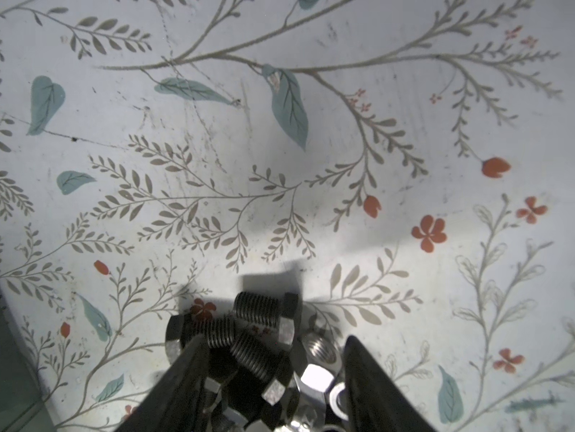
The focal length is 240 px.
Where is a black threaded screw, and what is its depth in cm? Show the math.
Position in the image: (251, 353)
Edge pixels: (234, 340), (273, 371)
Apparent size = √((273 − 234)² + (371 − 340)²) = 50 px
Actual size ≈ 2.6 cm
Depth = focal length × actual size / apparent size = 240 × 2.6 / 50 = 12.5 cm
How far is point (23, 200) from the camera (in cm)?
14.0
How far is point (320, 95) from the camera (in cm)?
11.5
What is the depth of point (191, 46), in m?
0.116
